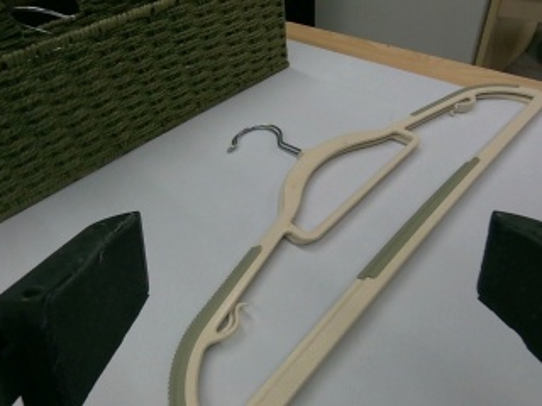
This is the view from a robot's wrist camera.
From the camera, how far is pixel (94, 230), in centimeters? 8.0 cm.
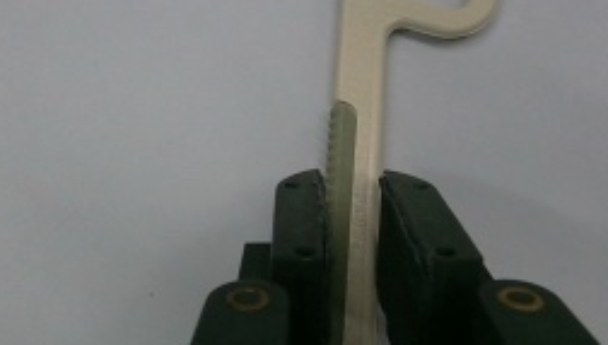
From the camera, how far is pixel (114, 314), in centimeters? 11.0 cm.
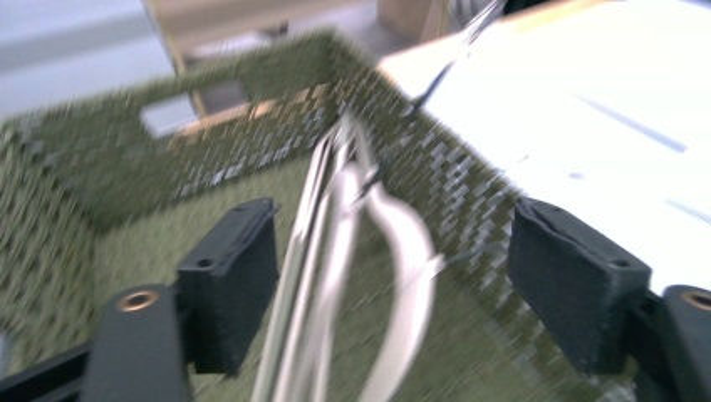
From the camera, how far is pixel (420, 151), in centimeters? 24.3 cm.
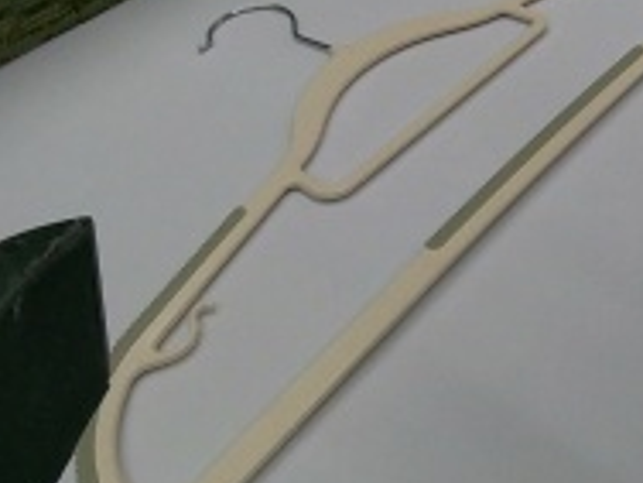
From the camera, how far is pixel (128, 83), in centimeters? 37.2 cm.
